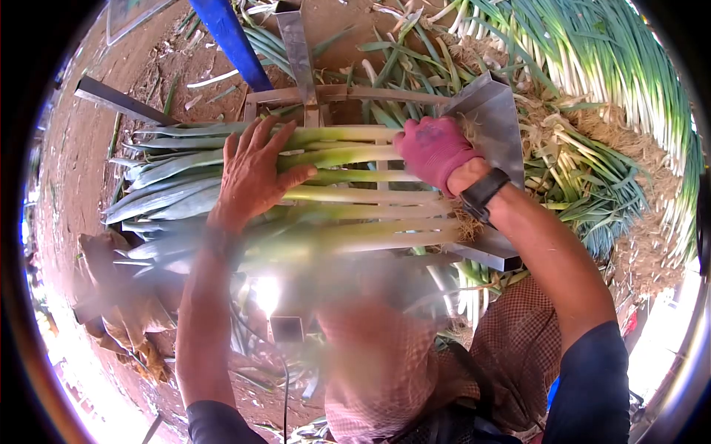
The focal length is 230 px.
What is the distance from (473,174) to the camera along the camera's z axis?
0.237 meters

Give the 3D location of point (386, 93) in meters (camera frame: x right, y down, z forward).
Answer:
(0.030, -0.249, 0.374)

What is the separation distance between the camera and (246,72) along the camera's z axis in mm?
336

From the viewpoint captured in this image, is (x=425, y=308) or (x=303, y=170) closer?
(x=303, y=170)

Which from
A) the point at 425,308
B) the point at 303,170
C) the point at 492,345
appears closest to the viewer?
the point at 303,170

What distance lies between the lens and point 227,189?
23.4cm

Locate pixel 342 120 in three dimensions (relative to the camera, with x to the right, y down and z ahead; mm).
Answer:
(-87, -327, 651)

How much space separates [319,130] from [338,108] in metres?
0.341

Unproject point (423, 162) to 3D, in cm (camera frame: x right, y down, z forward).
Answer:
(6.5, -7.7, 26.9)

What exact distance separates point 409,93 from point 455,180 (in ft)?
0.789

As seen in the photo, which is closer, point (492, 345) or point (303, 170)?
point (303, 170)

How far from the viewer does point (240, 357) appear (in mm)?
656

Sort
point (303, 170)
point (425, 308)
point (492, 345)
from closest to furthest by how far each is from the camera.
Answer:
point (303, 170) < point (492, 345) < point (425, 308)

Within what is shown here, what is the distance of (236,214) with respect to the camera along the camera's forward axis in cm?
23.0

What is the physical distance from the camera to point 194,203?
26.8 centimetres

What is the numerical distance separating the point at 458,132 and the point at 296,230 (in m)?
0.271

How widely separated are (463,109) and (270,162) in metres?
0.339

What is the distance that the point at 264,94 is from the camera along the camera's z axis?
0.333m

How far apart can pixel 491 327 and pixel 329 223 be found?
43.9 centimetres

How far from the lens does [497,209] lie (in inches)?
8.64

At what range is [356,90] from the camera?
363 mm

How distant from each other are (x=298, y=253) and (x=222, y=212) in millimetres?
149
